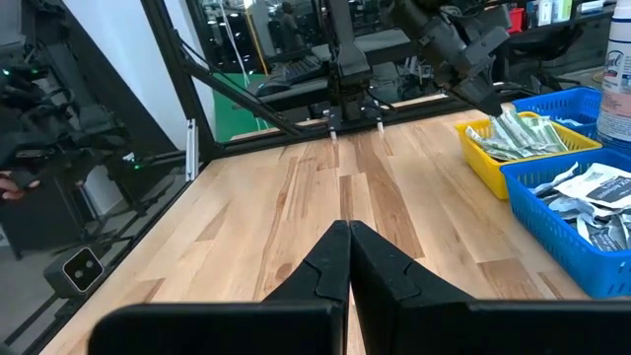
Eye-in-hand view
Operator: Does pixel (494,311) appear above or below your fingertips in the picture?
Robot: Below.
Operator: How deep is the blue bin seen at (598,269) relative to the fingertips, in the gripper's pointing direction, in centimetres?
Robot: 9 cm.
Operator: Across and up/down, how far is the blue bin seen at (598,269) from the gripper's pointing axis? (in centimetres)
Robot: 19 cm to the right, 9 cm down.
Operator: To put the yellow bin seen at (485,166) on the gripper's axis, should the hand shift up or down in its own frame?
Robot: Down.
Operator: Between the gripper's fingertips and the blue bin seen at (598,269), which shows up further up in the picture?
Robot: The gripper's fingertips.
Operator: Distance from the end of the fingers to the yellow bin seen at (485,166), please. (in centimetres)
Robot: 34 cm.
